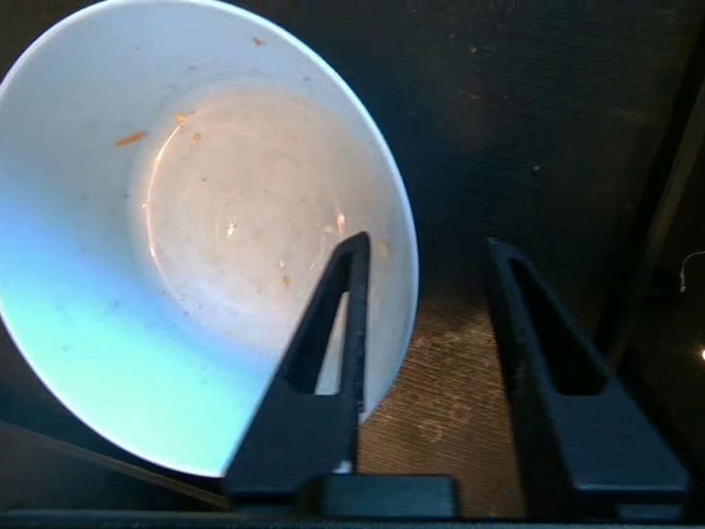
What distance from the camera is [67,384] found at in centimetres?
13.8

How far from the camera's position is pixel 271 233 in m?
0.165

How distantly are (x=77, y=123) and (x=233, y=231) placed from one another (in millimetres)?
54

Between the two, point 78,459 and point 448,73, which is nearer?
point 448,73

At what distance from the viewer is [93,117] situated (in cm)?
14.1

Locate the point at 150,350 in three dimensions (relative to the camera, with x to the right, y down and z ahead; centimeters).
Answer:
(-6.4, 2.7, 15.7)

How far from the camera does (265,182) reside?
16.0 centimetres

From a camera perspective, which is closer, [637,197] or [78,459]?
[637,197]

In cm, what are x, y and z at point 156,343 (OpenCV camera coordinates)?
(-6.3, 2.6, 15.9)

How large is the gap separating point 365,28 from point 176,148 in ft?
0.240

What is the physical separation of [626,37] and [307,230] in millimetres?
112

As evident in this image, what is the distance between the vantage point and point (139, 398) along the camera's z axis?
5.68 inches

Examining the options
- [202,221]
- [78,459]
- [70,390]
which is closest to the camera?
[70,390]

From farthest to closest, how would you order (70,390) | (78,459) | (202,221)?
(78,459)
(202,221)
(70,390)

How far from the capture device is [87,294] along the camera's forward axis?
152 mm

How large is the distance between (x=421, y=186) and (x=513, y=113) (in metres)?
0.037

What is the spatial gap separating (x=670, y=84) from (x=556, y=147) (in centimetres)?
3.5

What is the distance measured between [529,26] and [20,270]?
16.2 centimetres

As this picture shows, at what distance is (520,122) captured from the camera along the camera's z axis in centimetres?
14.5

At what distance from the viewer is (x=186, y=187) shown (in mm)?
166

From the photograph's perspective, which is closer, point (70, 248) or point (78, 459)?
point (70, 248)

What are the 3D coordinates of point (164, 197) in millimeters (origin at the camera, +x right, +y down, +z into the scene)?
(-64, -23, 167)

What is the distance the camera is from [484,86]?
0.145m
